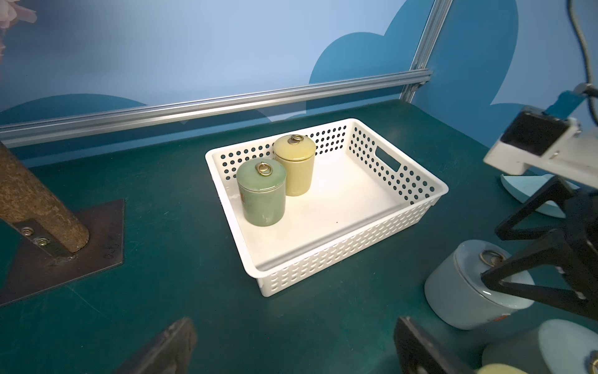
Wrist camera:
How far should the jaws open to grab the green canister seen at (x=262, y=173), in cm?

Around 6.8 cm across.

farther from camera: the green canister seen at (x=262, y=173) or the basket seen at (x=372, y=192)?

The basket, it's more distant.

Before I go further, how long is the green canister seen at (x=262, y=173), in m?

Maybe 0.105 m.

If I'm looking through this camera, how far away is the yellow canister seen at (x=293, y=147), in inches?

About 14.1 in.

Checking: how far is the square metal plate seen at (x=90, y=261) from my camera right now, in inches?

11.8 in.

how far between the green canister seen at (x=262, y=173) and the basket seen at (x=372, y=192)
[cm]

It's about 23.2 cm.

